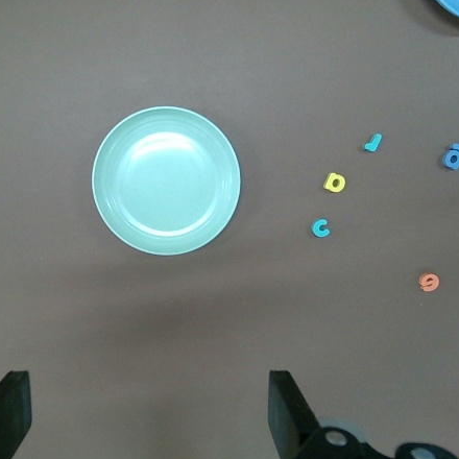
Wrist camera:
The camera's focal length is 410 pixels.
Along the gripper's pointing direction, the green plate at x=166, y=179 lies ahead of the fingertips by 402 mm.
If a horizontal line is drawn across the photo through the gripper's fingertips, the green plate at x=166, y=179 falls above it.
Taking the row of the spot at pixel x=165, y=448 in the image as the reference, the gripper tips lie above it.
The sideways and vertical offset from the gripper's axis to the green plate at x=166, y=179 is 4 mm left and 92 mm up.
